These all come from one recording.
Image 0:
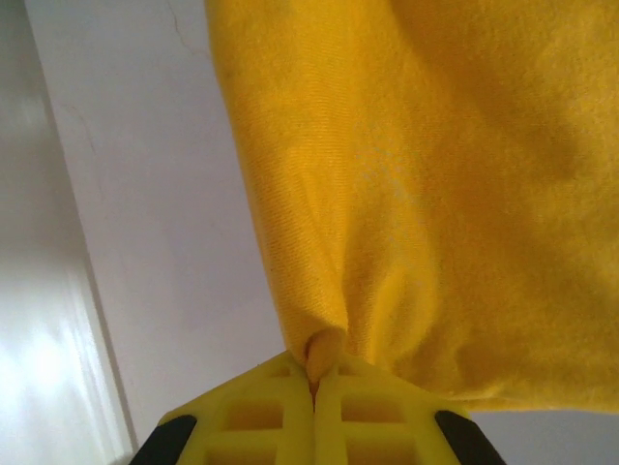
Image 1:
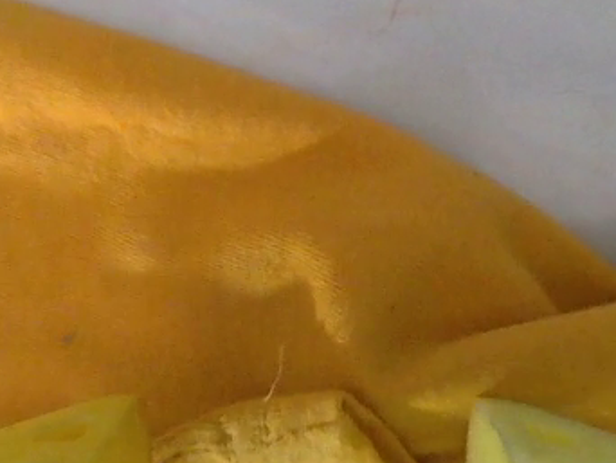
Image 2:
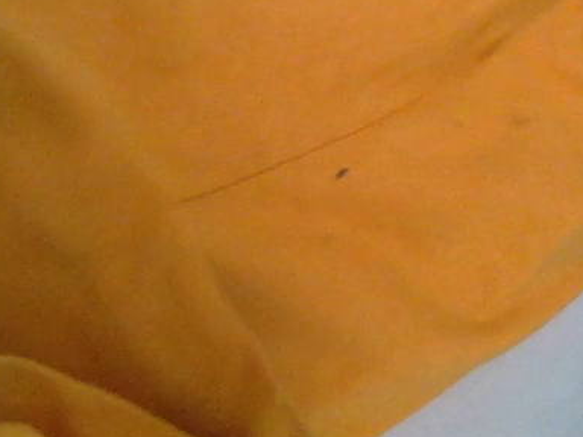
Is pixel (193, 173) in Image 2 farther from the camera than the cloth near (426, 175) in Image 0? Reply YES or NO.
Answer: NO
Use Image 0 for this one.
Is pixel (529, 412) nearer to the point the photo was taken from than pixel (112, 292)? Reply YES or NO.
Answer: YES
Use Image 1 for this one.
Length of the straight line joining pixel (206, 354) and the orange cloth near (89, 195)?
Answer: about 3.3 cm
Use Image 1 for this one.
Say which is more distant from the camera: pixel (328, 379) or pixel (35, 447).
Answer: pixel (328, 379)
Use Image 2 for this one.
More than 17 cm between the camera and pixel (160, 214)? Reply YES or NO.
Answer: NO
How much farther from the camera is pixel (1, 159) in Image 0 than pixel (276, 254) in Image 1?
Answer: 28.2 cm
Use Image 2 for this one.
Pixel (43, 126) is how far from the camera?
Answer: about 10.6 cm
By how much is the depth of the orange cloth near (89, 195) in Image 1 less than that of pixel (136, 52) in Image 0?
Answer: 18.5 cm
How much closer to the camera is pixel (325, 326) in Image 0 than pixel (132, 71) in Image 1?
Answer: 3.1 cm
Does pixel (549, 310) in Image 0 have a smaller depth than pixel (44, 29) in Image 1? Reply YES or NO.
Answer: NO
